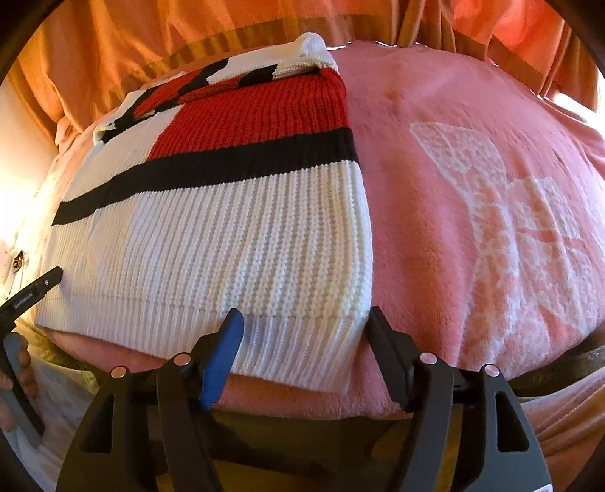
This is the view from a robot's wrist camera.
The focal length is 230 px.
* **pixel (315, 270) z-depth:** 0.119 m
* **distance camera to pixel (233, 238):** 0.135 m
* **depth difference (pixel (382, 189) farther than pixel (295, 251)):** 0.030 m
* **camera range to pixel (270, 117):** 0.189 m
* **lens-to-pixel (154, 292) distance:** 0.126 m
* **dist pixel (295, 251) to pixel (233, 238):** 0.039 m
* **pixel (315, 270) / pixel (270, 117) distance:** 0.156 m
